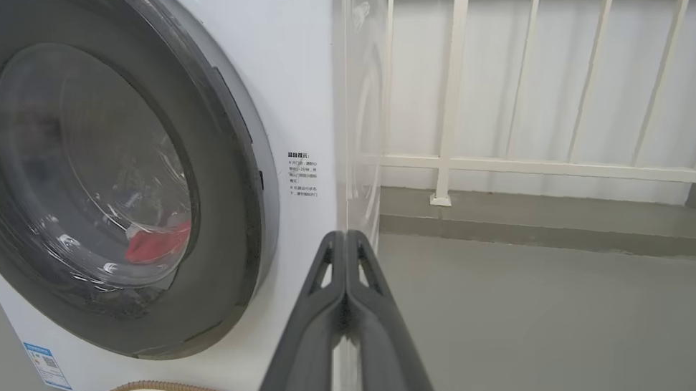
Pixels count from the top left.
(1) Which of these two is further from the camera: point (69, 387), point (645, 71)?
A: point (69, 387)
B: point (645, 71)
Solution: B
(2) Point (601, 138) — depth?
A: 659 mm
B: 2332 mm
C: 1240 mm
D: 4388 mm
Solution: C
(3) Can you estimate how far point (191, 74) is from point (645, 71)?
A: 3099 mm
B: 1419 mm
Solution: B
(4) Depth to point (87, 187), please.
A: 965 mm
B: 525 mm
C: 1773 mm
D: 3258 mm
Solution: B
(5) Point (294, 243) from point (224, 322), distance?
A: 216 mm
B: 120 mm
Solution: B
